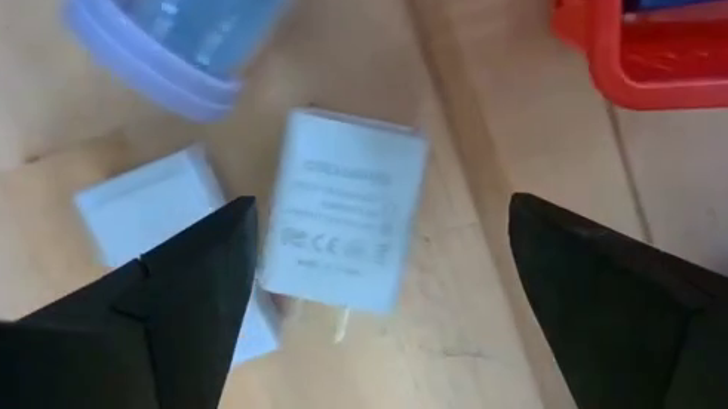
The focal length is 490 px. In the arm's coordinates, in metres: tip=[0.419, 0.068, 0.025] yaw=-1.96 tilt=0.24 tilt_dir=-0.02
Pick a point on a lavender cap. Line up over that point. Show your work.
Lavender cap: pixel (149, 58)
Where the gripper would land: (395, 206)
Offset right in the picture: about -0.052 m
Offset up in the picture: about 0.036 m
Picture right, in the arm's axes = (cos(yaw), sin(yaw)) = (cos(-1.96), sin(-1.96)) = (-0.379, -0.925)
Picture up, in the arm's axes = (-sin(yaw), cos(yaw)) = (0.925, -0.379)
Move = offset right * picture right + offset up * picture up = -0.052 * (-0.379, -0.925) + 0.036 * (0.925, -0.379) = (0.053, 0.034) m
Target = tip + move = (0.419, 0.068) + (0.053, 0.034) = (0.472, 0.102) m
Distance to move = sqrt(0.053^2 + 0.034^2) = 0.063 m
Lined up before the move (within 0.02 m)? 0.063 >= 0.02, so no
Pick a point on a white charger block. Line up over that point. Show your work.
White charger block: pixel (340, 231)
Where the gripper would land: (395, 206)
Offset right in the picture: about -0.013 m
Offset up in the picture: about -0.007 m
Picture right, in the arm's axes = (cos(yaw), sin(yaw)) = (cos(-1.96), sin(-1.96)) = (-0.379, -0.925)
Picture up, in the arm's axes = (-sin(yaw), cos(yaw)) = (0.925, -0.379)
Move = offset right * picture right + offset up * picture up = -0.013 * (-0.379, -0.925) + (-0.007) * (0.925, -0.379) = (-0.002, 0.015) m
Target = tip + move = (0.419, 0.068) + (-0.002, 0.015) = (0.417, 0.083) m
Distance to move = sqrt((-0.002)^2 + 0.015^2) = 0.015 m
Lined up before the move (within 0.02 m)? 0.015 < 0.02, so yes
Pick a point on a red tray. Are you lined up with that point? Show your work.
Red tray: pixel (687, 39)
Where the gripper would land: (395, 206)
Offset right in the picture: about 0.066 m
Offset up in the picture: about 0.040 m
Picture right, in the arm's axes = (cos(yaw), sin(yaw)) = (cos(-1.96), sin(-1.96)) = (-0.379, -0.925)
Picture up, in the arm's axes = (-sin(yaw), cos(yaw)) = (0.925, -0.379)
Move = offset right * picture right + offset up * picture up = 0.066 * (-0.379, -0.925) + 0.040 * (0.925, -0.379) = (0.012, -0.076) m
Target = tip + move = (0.419, 0.068) + (0.012, -0.076) = (0.431, -0.008) m
Distance to move = sqrt(0.012^2 + (-0.076)^2) = 0.077 m
Lined up (within 0.02 m)? 0.077 >= 0.02, so no
